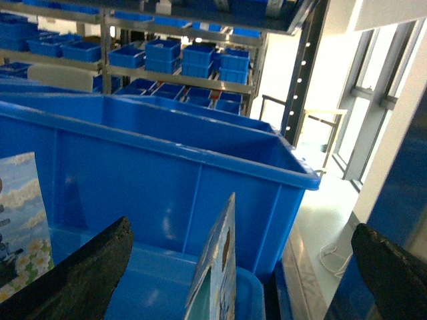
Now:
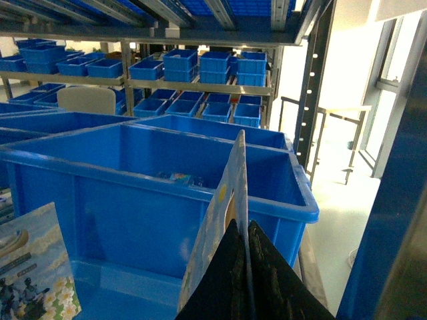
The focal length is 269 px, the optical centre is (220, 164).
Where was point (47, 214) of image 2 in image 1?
[25, 164]
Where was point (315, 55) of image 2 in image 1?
[308, 44]
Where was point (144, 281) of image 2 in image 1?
hidden
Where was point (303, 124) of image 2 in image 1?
[291, 113]
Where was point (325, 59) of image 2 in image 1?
[317, 49]
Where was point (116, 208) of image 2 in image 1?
[103, 169]
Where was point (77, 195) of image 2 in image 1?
[58, 152]
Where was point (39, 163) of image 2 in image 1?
[15, 112]
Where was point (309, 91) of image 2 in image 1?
[299, 80]
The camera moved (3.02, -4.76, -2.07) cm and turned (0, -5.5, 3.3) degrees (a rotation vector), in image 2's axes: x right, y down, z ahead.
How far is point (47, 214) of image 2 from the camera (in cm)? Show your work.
In image 1: (25, 164)
Lens distortion: small
With the camera's turn undone = (25, 164) rotated by (0, 5.5, -3.3) degrees = (62, 174)
Parallax in y = 174 − 214 = -40 px
Pixels from centre = 174 − 164 = 10 px
Depth = (focal length × move down − pixels from centre × move ahead) ÷ parallax = (269 × (-4.76) − 10 × (-2.07)) ÷ (-40) = (-1280.44 − (-20.7)) ÷ (-40) = -1259.74 ÷ (-40) = 31.5 cm
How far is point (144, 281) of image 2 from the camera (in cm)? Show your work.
In image 1: hidden, so can't triangulate
Estimated depth ≈ 38.6 cm
